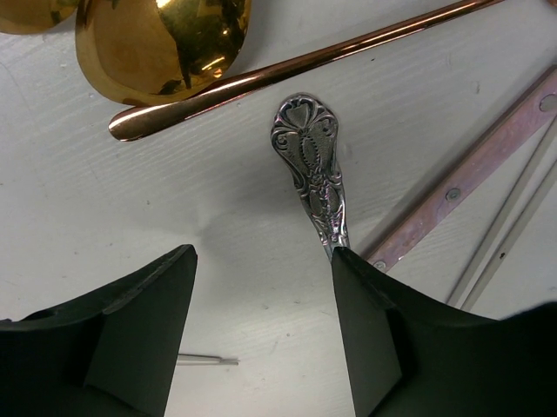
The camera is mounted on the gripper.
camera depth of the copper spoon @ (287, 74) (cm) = 12.1
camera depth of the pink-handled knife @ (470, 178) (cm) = 14.6
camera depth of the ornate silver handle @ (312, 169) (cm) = 14.0
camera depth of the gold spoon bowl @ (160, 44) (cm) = 10.8
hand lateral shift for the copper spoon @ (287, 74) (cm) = right by 1.0
